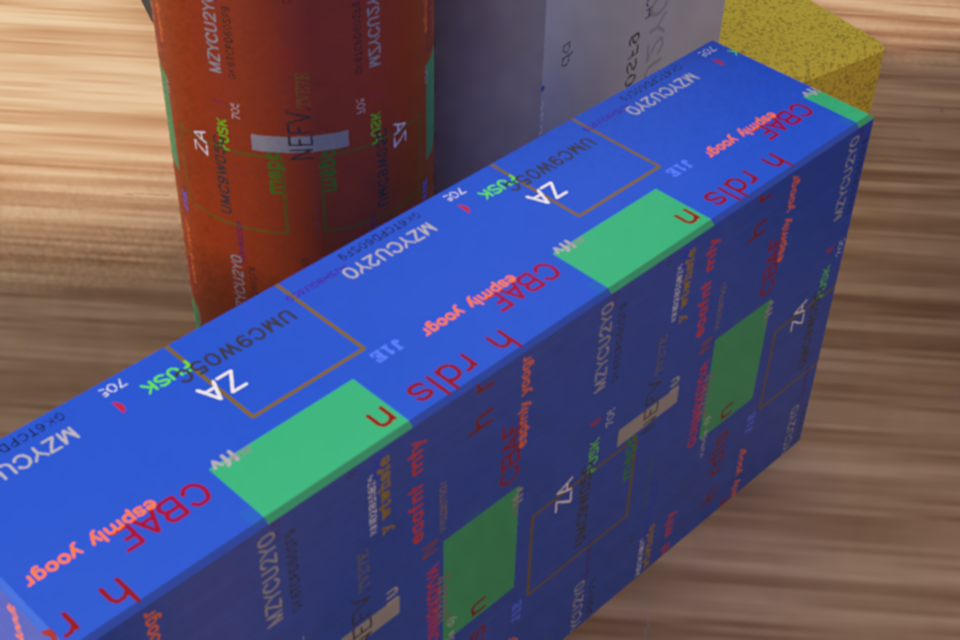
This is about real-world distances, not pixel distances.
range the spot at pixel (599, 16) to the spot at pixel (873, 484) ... 4.5 inches
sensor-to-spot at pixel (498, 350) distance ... 8.6 inches
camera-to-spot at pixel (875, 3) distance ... 18.7 inches
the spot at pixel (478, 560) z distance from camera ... 9.4 inches
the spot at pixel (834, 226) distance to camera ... 11.0 inches
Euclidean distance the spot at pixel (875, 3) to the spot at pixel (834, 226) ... 8.7 inches
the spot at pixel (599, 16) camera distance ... 11.7 inches
